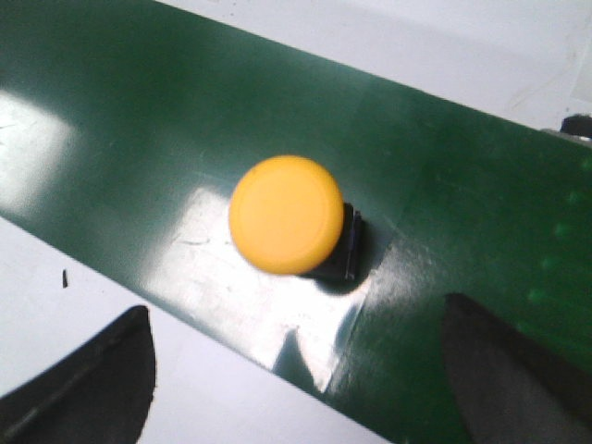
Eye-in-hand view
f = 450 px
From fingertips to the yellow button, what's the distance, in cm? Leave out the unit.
4.2

